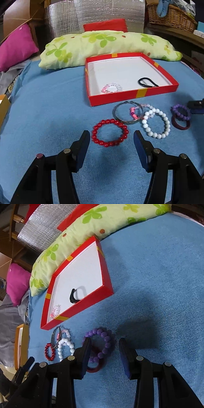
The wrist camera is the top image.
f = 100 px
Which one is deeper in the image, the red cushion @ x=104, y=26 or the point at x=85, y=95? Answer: the red cushion @ x=104, y=26
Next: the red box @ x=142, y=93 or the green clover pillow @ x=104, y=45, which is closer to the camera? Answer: the red box
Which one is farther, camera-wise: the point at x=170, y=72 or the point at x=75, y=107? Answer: the point at x=170, y=72
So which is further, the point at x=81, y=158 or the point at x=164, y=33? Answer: the point at x=164, y=33
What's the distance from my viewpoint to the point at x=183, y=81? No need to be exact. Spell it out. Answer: twenty-eight centimetres
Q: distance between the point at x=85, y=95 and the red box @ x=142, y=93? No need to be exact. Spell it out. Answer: fifteen centimetres
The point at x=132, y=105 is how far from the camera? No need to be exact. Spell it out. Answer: twenty-two centimetres
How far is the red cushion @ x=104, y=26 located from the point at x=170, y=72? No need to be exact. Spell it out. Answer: seventy-five centimetres
